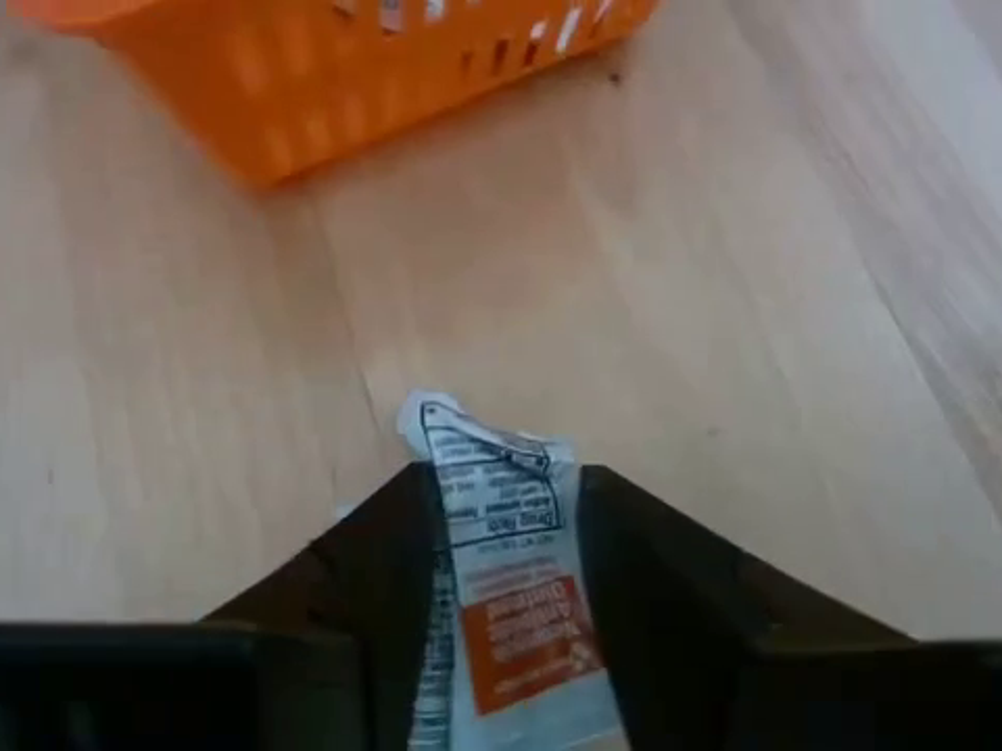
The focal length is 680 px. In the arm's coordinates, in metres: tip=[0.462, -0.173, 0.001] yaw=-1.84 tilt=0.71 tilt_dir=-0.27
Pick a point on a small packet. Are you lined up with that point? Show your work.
Small packet: at (493, 595)
Going straight down, the gripper lands at: (508, 501)
Offset right in the image ≈ -0.003 m
Offset up in the image ≈ -0.014 m
Image right, in the arm's axes = (cos(yaw), sin(yaw)) = (cos(-1.84), sin(-1.84)) = (-0.266, -0.964)
Image up, in the arm's axes = (-sin(yaw), cos(yaw)) = (0.964, -0.266)
Move = offset right · image right + offset up · image up = -0.003 · (-0.266, -0.964) + (-0.014) · (0.964, -0.266) = (-0.013, 0.007) m
Target = tip + move = (0.462, -0.173) + (-0.013, 0.007) = (0.449, -0.166) m
Distance to move = √((-0.013)² + 0.007²) = 0.015 m
Lined up (within 0.02 m)? 0.015 < 0.02, so yes
